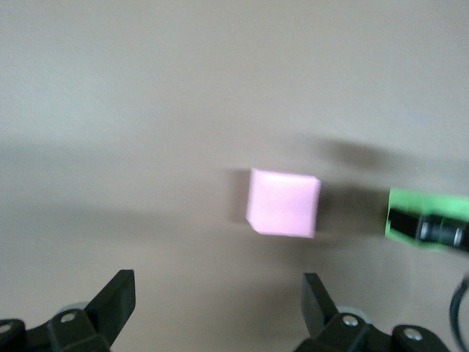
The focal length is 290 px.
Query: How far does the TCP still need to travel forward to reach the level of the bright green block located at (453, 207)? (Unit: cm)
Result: 13
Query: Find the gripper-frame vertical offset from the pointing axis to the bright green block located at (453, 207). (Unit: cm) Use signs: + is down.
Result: -2
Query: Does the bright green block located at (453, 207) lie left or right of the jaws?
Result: right
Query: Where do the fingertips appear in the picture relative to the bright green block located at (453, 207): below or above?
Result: below
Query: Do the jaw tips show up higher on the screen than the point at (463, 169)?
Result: no
